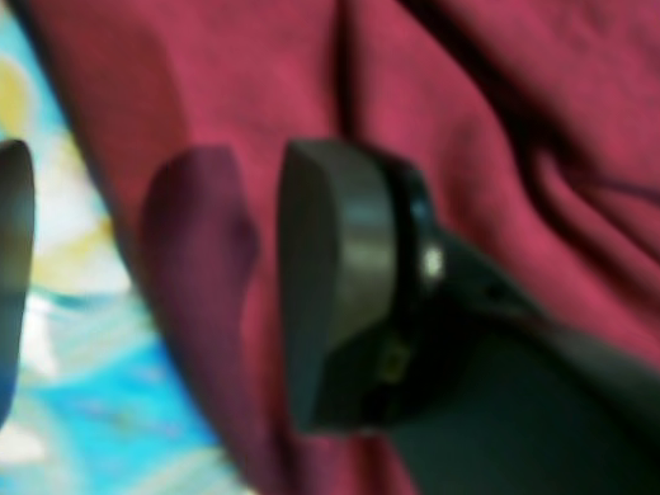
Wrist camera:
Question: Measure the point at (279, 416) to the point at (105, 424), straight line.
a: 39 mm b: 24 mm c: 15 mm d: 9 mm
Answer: a

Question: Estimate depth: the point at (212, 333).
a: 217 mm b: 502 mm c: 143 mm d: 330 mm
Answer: c

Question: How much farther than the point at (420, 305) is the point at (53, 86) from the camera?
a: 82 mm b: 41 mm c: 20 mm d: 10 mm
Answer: b

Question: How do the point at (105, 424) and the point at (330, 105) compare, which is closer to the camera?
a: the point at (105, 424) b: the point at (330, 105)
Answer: a

